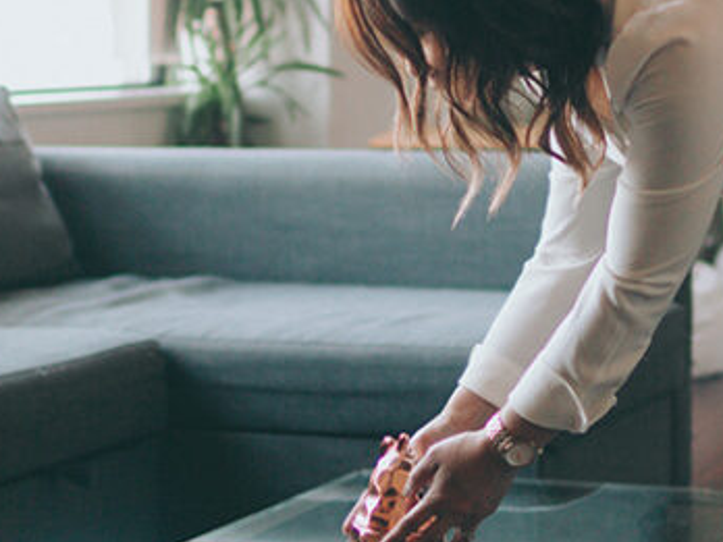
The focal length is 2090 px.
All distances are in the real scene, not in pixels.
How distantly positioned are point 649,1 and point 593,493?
3.59 ft

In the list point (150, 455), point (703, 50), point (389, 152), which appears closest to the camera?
point (703, 50)

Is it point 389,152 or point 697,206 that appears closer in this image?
point 697,206

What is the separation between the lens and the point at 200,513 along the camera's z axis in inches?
124

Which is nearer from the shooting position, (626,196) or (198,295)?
(626,196)

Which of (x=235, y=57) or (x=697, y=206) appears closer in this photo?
(x=697, y=206)

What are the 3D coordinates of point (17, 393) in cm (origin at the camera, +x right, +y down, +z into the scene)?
(-45, 16, 273)

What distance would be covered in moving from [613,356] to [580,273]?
0.81 feet

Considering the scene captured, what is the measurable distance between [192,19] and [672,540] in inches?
134

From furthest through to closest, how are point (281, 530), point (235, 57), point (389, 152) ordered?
point (235, 57) → point (389, 152) → point (281, 530)

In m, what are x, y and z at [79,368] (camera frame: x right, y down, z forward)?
(-0.39, 0.13, 2.87)

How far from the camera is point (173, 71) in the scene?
5.57 m

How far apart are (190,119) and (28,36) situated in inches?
20.8

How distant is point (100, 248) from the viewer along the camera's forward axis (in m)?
3.95

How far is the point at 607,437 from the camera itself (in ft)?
10.4

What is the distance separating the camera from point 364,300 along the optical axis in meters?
3.46

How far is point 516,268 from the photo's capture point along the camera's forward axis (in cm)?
355

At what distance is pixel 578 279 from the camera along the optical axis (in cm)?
185

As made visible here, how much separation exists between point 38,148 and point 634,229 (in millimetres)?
2736

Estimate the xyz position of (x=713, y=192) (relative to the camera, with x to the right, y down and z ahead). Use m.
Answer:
(0.26, -0.06, 1.54)

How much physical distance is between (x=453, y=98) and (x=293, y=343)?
5.12ft

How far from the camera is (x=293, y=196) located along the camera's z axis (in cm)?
376

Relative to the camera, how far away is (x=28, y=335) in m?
3.05
